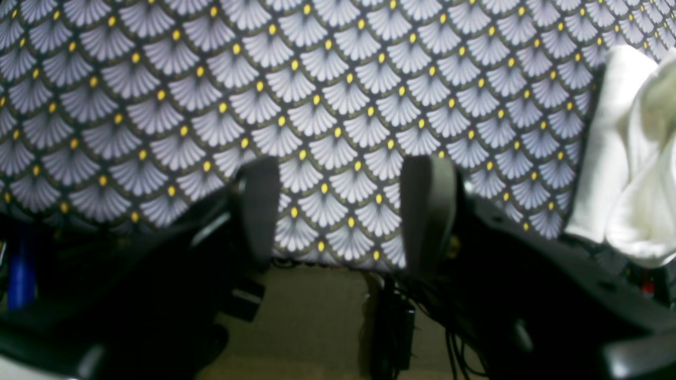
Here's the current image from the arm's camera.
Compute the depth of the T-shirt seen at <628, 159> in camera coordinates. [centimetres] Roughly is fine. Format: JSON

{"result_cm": 21}

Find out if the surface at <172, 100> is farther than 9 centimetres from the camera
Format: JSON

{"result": true}

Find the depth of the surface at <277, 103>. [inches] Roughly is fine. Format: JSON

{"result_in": 8}

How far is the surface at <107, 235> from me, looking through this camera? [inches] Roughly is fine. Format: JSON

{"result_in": 7}

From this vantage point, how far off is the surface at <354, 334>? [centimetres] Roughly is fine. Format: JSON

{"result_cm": 99}

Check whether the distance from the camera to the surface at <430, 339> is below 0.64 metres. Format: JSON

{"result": false}

